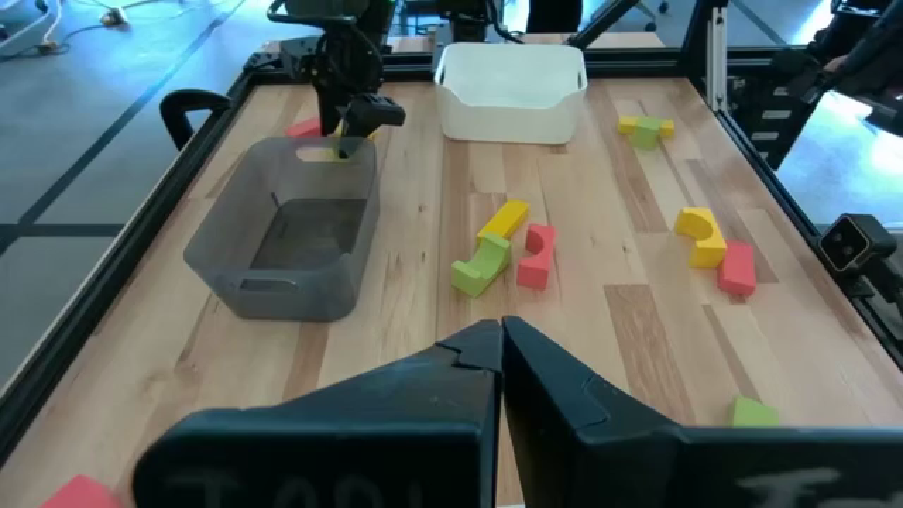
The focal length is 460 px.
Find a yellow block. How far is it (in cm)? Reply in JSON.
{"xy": [697, 225], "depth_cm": 48.0}
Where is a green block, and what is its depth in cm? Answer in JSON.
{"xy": [474, 273], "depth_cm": 43.2}
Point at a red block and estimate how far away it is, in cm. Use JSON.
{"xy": [738, 265], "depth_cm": 44.3}
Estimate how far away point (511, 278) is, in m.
0.459
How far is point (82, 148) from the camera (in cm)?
201.5
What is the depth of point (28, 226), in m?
1.678
